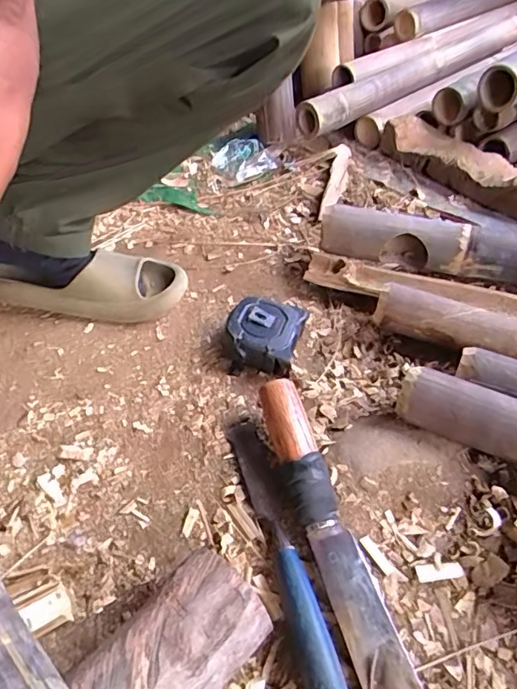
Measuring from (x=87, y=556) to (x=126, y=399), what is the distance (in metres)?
0.16

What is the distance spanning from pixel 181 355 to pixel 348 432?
203 millimetres

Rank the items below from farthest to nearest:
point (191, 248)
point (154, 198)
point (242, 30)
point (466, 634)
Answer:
point (154, 198)
point (191, 248)
point (242, 30)
point (466, 634)

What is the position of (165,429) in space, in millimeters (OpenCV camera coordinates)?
(-88, 81, 486)

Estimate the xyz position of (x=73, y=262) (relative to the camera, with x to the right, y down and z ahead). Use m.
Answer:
(-0.214, -0.095, 0.591)

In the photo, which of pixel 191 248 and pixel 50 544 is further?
pixel 191 248

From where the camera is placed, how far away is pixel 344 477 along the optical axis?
432 millimetres

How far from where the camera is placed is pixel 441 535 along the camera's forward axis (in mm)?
409

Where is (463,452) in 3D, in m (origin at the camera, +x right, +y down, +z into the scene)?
(0.187, 0.099, 0.450)

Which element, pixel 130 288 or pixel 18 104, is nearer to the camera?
pixel 18 104

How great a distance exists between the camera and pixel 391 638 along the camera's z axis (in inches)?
13.52

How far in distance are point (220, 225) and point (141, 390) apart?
12.71 inches

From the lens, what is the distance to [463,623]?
364mm

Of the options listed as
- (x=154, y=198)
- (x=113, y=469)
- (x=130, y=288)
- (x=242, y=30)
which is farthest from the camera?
(x=154, y=198)

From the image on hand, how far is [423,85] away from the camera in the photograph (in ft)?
2.89

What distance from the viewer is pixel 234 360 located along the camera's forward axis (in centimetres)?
53.8

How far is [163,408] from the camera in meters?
0.50

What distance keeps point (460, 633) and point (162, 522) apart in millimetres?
243

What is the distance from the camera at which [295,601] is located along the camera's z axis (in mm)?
354

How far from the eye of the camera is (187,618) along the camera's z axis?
316 millimetres

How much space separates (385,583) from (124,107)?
448 millimetres

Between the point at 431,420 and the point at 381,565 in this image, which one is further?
the point at 431,420

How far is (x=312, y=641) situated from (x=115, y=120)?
0.44 metres
